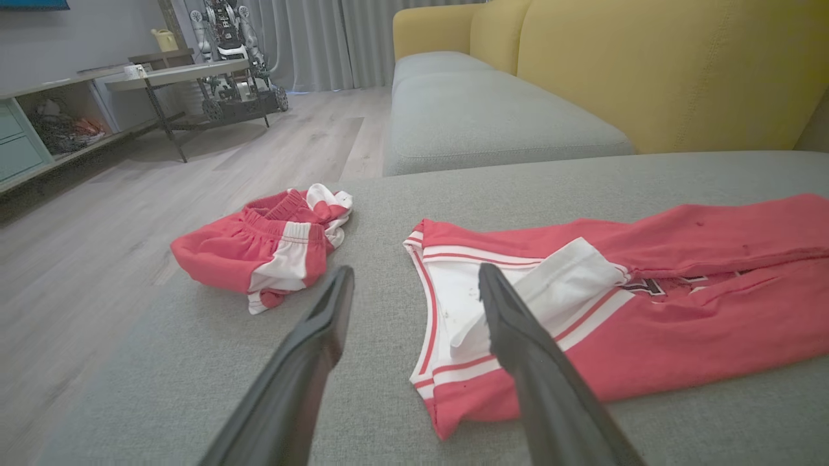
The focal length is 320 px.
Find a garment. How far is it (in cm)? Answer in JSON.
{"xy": [254, 254], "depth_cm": 27.4}
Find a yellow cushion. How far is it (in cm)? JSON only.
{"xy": [499, 17], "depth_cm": 166.4}
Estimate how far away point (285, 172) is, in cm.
154.4
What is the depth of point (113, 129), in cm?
180.0
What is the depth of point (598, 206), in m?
0.365
